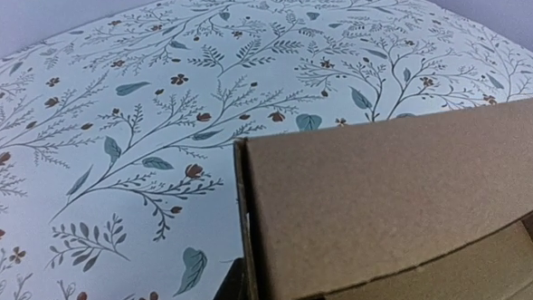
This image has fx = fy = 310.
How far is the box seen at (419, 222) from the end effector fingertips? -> ~56mm
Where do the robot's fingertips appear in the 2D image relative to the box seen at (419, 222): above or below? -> below
